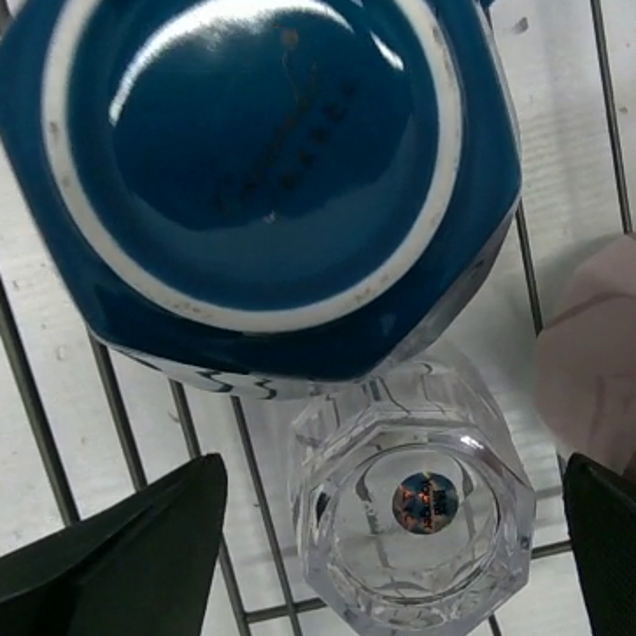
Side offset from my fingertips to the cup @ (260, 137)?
0.6 in left
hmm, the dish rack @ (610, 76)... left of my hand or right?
Right
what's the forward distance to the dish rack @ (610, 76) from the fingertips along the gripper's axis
4.9 in
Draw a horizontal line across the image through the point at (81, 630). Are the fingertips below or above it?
Above
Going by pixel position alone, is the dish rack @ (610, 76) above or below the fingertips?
Above
